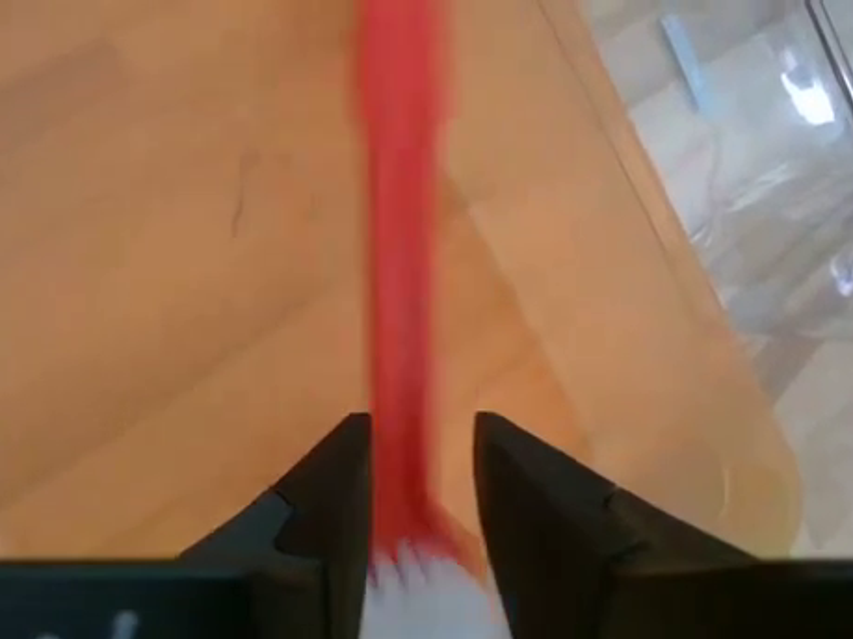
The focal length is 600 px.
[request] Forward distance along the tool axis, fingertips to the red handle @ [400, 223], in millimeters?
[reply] Approximately 95 millimeters.
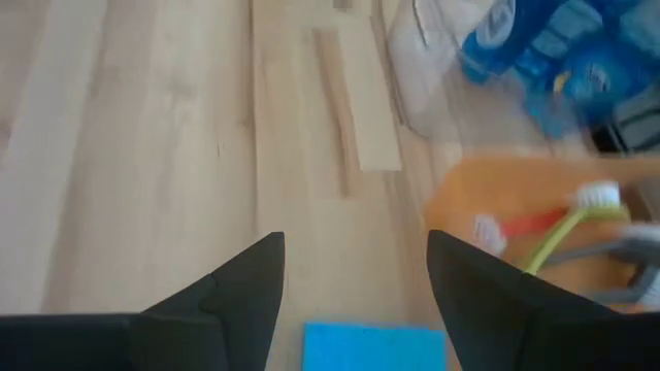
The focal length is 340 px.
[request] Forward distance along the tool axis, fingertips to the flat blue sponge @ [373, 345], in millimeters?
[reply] Approximately 85 millimeters.
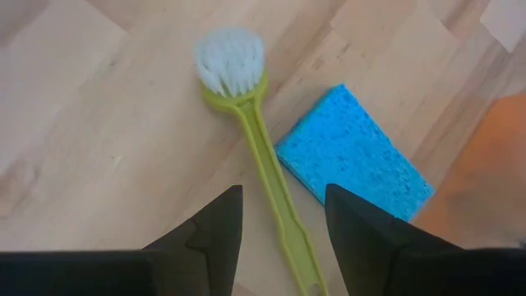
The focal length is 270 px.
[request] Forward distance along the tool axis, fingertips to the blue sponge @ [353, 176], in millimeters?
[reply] Approximately 62 millimeters.
